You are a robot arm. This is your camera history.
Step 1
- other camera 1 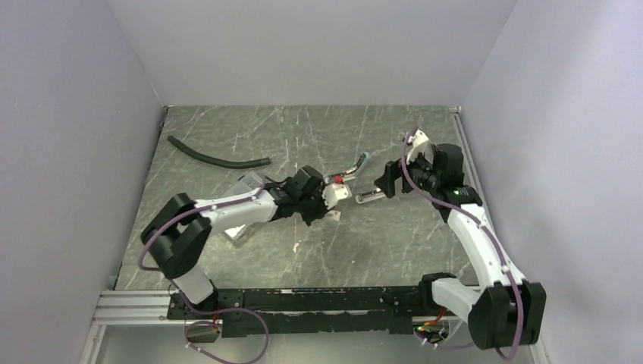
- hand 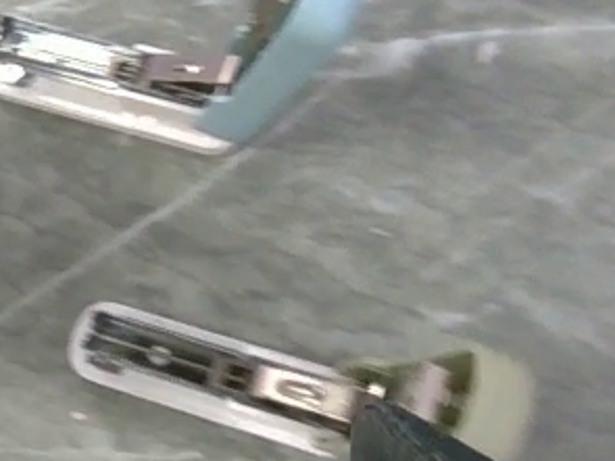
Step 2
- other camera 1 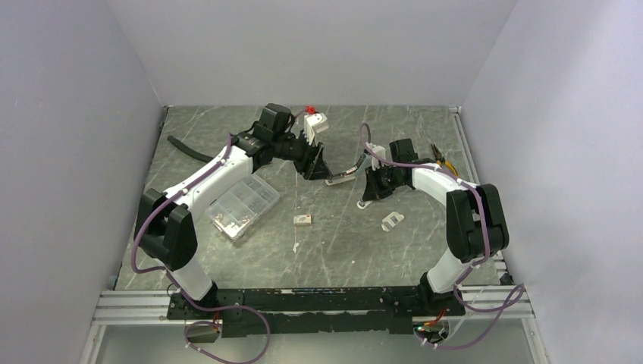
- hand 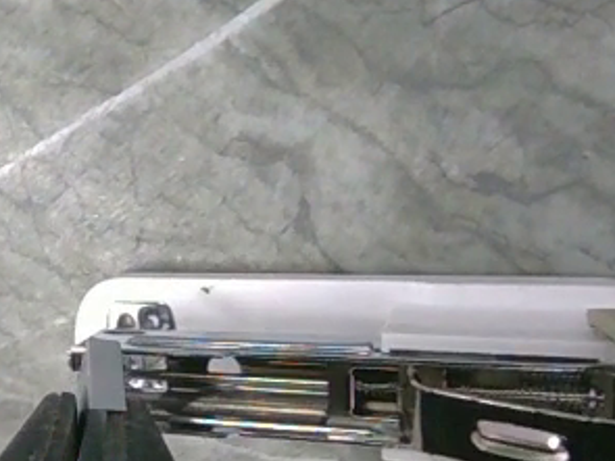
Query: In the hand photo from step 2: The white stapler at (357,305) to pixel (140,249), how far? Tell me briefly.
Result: The vector from the white stapler at (357,305) to pixel (140,249) has a length of 4.8 centimeters.
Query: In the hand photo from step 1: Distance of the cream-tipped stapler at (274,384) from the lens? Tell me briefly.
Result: Relative to the camera, the cream-tipped stapler at (274,384) sits at a depth of 28.7 centimeters.
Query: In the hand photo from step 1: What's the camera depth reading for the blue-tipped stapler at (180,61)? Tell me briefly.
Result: Looking through the camera, the blue-tipped stapler at (180,61) is about 31.5 centimeters away.
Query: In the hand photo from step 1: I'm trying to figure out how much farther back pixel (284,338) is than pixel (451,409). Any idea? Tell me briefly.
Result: Taking pixel (451,409) as the reference, pixel (284,338) is farther away by 11.0 centimeters.
